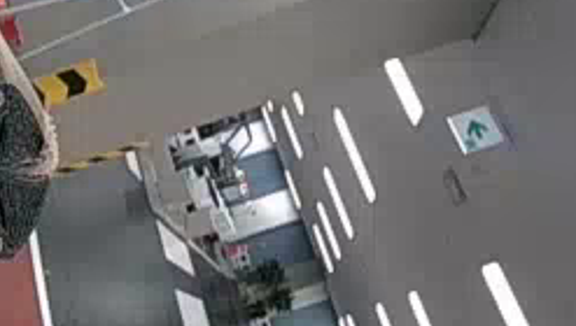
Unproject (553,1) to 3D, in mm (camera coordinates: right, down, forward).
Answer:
(1088, -672, 2263)

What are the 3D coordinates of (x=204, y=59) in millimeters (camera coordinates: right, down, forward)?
(-371, -454, 2194)

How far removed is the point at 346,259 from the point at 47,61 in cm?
819.6

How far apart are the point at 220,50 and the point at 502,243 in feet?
7.600

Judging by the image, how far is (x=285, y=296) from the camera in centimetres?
1416.9

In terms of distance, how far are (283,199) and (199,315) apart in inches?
292.93

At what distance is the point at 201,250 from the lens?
9805 mm

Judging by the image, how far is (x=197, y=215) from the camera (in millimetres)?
8231

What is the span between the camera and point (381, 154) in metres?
5.431

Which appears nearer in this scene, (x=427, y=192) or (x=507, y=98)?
(x=507, y=98)

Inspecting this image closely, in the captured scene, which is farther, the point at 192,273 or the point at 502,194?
the point at 192,273

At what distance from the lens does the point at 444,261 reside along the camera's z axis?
463.7 centimetres

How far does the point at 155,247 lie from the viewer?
19.302 ft

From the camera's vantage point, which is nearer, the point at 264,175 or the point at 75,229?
the point at 75,229

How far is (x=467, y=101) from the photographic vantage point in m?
3.273

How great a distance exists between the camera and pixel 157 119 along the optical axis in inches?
99.64

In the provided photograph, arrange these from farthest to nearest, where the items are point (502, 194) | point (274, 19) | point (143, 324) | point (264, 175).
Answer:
point (264, 175) → point (143, 324) → point (502, 194) → point (274, 19)

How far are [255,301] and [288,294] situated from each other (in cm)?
92.9

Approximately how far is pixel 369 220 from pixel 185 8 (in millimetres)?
5240

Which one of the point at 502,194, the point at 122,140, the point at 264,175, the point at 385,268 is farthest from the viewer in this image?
the point at 264,175

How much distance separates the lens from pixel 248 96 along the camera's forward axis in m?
2.655

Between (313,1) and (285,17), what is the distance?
130mm

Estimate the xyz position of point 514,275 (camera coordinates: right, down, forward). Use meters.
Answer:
(1.420, 0.722, 3.428)
